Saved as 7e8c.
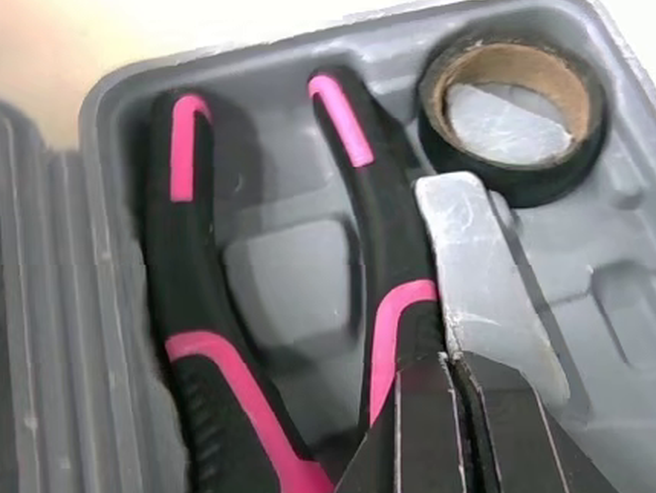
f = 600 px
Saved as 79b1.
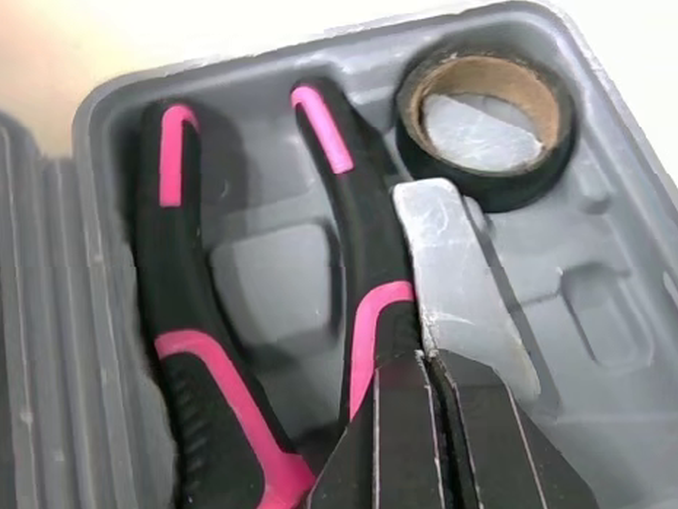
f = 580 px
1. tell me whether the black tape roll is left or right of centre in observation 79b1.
Right
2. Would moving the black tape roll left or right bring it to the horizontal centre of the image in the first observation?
Left
